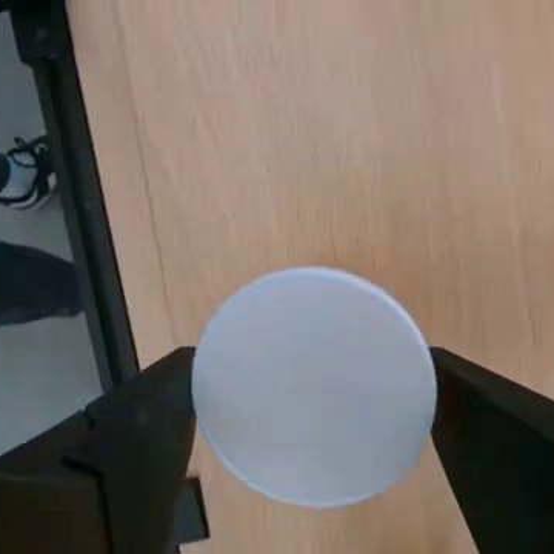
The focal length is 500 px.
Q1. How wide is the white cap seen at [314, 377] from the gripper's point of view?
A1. 4.4 centimeters.

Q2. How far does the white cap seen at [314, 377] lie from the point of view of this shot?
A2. 9.0 centimeters.

